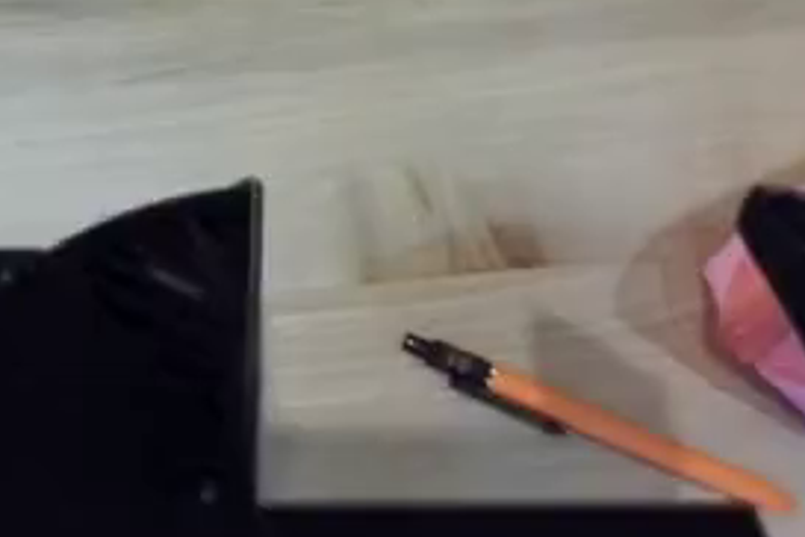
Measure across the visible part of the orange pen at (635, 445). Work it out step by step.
True span: about 14.5 cm
Endpoints: (404, 346), (789, 511)
Span in the image = sqrt((789 - 404)^2 + (511 - 346)^2) = 419 px
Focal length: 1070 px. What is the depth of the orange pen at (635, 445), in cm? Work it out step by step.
Distance = focal length * true span / span in the image = 1070 * 14.5 / 419 = 37.0 cm
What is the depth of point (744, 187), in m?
0.42
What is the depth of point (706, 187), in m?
0.42
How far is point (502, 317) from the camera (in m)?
0.41
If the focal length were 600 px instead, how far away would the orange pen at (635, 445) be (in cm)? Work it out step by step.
Distance = focal length * true span / span in the image = 600 * 14.5 / 419 = 20.8 cm
